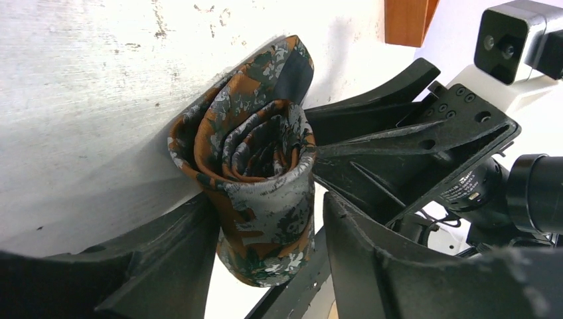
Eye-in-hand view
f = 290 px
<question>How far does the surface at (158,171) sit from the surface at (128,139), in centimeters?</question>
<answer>roughly 2.3 cm</answer>
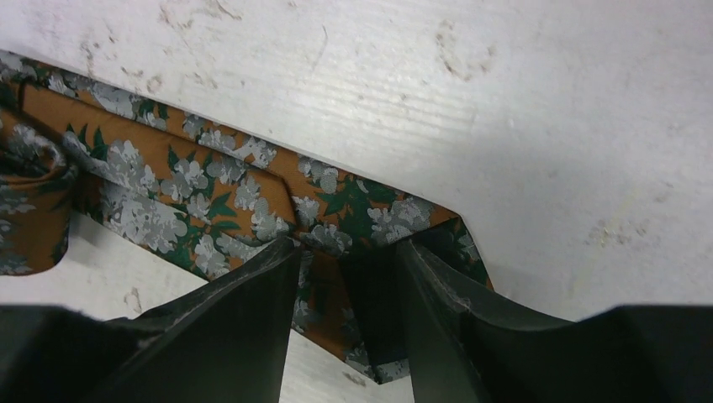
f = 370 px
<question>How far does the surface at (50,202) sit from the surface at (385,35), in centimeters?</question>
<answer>roughly 16.8 cm</answer>
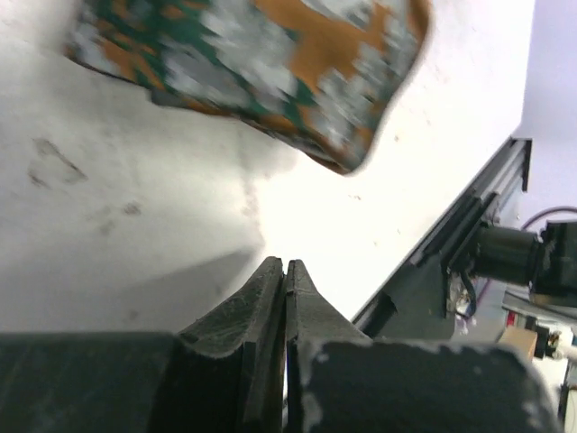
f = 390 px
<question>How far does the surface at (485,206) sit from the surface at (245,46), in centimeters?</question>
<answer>roughly 46.5 cm</answer>
